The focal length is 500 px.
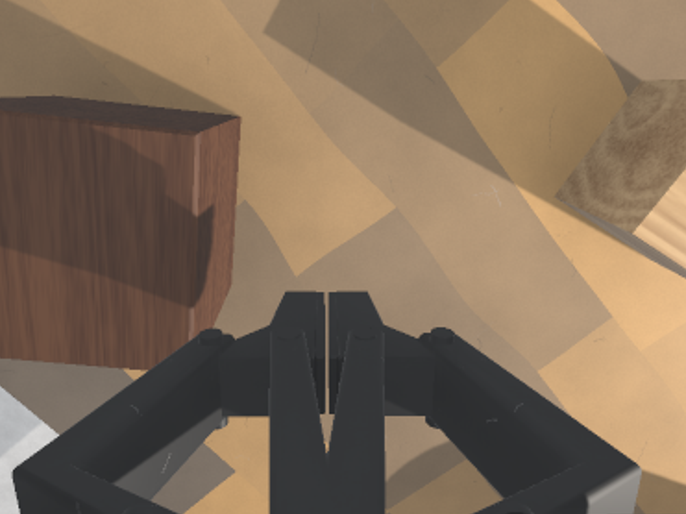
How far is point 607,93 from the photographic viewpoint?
17.0cm

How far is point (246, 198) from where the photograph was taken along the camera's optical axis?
0.576 ft

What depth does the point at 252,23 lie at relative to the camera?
0.514 feet

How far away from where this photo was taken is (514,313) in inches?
7.70

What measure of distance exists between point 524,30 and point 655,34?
0.144ft

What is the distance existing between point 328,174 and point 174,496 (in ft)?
0.511

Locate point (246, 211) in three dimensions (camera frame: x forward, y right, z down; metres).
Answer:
(0.177, -0.035, -0.017)

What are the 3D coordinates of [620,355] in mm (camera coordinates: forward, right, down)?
(204, 111, 39)

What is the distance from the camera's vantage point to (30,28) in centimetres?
15.4

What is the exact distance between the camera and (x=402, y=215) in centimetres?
18.0

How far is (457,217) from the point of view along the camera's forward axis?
0.182 meters

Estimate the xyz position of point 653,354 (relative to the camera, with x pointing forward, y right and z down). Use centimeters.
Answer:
(20.4, 12.4, 3.9)

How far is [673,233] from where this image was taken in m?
0.137

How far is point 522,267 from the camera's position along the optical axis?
0.189m
